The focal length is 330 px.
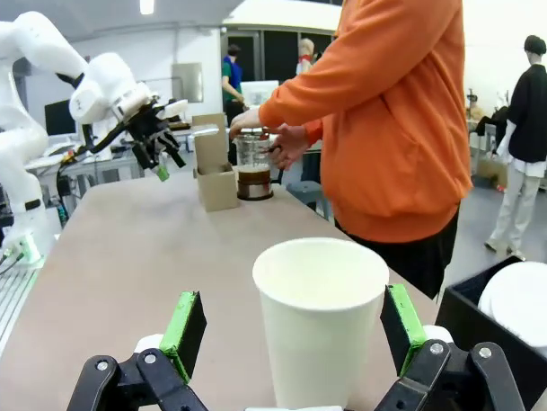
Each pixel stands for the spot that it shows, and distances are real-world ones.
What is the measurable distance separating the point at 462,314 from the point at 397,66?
431 mm

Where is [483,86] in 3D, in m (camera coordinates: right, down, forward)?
(4.296, -2.450, 5.417)

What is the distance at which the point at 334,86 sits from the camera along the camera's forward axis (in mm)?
542

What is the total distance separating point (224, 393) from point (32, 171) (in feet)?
7.832

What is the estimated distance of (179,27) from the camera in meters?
5.539

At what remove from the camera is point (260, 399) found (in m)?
0.279

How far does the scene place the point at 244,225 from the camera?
68.5cm

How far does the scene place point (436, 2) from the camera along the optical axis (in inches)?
16.54

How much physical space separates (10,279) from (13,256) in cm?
6.9

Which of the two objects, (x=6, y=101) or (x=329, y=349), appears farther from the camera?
(x=6, y=101)

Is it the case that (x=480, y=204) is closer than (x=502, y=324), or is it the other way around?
(x=502, y=324)

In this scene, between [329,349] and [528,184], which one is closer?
[329,349]

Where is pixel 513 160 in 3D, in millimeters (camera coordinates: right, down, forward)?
(1771, -341, 1943)

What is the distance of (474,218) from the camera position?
2.924m

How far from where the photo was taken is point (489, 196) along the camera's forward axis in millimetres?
3517

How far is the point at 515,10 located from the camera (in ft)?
13.703

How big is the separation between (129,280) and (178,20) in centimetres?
599.5

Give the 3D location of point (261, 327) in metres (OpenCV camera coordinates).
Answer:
(-0.014, 0.150, 0.384)

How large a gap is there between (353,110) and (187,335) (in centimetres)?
57.6

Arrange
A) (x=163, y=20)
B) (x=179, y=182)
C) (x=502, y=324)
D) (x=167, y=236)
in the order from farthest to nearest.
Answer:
(x=163, y=20) → (x=179, y=182) → (x=167, y=236) → (x=502, y=324)

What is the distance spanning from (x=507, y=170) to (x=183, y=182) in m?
4.375

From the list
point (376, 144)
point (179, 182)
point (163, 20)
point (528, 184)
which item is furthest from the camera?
point (163, 20)

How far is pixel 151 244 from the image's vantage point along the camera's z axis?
2.001 feet
